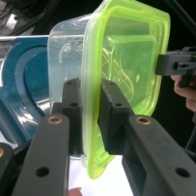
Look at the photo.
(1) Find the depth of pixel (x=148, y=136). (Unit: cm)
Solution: 7.0
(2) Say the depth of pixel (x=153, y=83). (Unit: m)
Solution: 0.219
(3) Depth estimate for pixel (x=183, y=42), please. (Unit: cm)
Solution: 111.1
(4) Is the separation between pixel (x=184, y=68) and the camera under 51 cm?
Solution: Yes.
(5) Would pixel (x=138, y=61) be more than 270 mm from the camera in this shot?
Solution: No.
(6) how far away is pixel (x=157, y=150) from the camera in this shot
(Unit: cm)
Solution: 6.3
